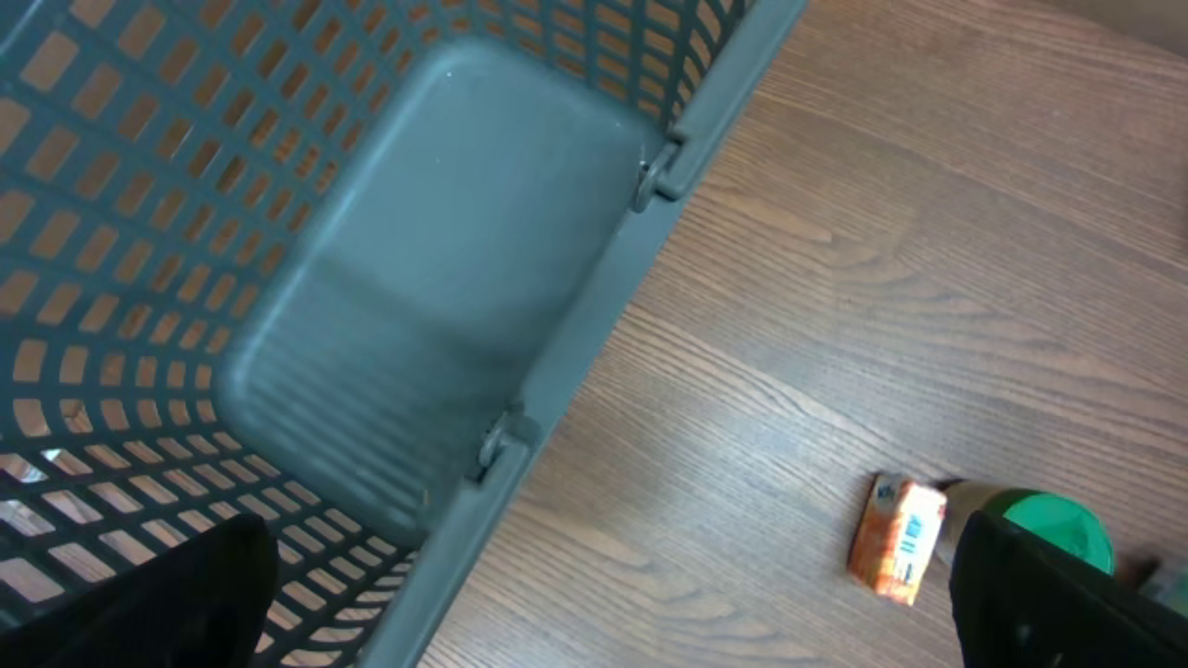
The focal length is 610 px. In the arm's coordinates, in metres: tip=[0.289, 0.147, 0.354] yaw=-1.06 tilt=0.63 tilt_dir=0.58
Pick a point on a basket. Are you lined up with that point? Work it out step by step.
Basket: pixel (344, 195)
Spot straight below the gripper: (617, 464)
Offset right in the picture: about -0.211 m
Offset up in the picture: about 0.202 m
Picture right, in the arm's axes = (cos(yaw), sin(yaw)) = (cos(-1.06), sin(-1.06)) = (0.489, -0.872)
Picture up, in the arm's axes = (-sin(yaw), cos(yaw)) = (0.872, 0.489)
Move = offset right * picture right + offset up * picture up = -0.211 * (0.489, -0.872) + 0.202 * (0.872, 0.489) = (0.073, 0.283) m
New position = tip + move = (0.289, 0.147) + (0.073, 0.283) = (0.362, 0.430) m
Length of the move = sqrt(0.073^2 + 0.283^2) = 0.292 m
Lined up (within 0.02 m)? 0.292 >= 0.02, so no
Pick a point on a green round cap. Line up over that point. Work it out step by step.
Green round cap: pixel (1045, 513)
Spot straight below the gripper: (617, 464)
Offset right in the picture: about 0.251 m
Offset up in the picture: about -0.023 m
Picture right, in the arm's axes = (cos(yaw), sin(yaw)) = (cos(-1.06), sin(-1.06)) = (0.489, -0.872)
Picture up, in the arm's axes = (-sin(yaw), cos(yaw)) = (0.872, 0.489)
Move = offset right * picture right + offset up * picture up = 0.251 * (0.489, -0.872) + (-0.023) * (0.872, 0.489) = (0.103, -0.230) m
New position = tip + move = (0.289, 0.147) + (0.103, -0.230) = (0.392, -0.083) m
Length of the move = sqrt(0.103^2 + (-0.230)^2) = 0.252 m
Lined up before the move (within 0.02 m)? 0.252 >= 0.02, so no
